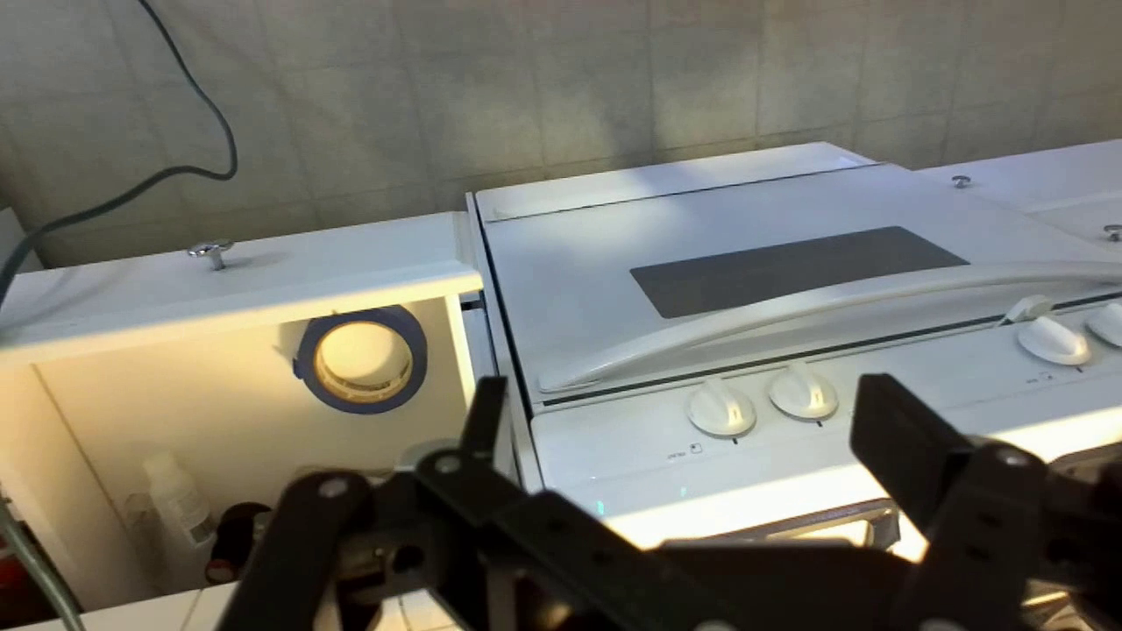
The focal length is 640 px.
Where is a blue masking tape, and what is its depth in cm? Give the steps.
Pixel: (352, 397)
Endpoints: (295, 374), (426, 352)
Size in the image = sqrt((426 - 295)^2 + (374 - 352)^2) = 133 px
Real size: about 11.0 cm
Depth = focal length * real size / size in the image = 640 * 11.0 / 133 = 52.9 cm
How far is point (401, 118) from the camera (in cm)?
120.4
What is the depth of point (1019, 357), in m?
0.59
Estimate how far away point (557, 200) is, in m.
1.12
